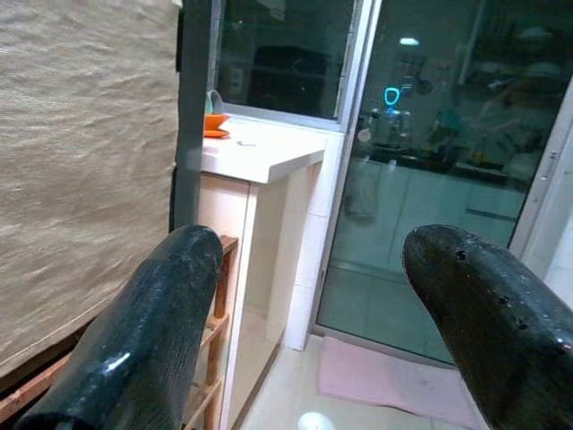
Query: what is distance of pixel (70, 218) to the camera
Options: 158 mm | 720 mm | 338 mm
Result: 338 mm
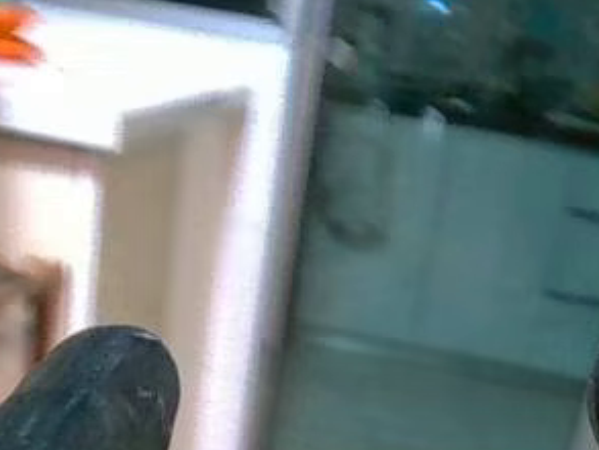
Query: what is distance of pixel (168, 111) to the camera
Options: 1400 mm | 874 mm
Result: 874 mm
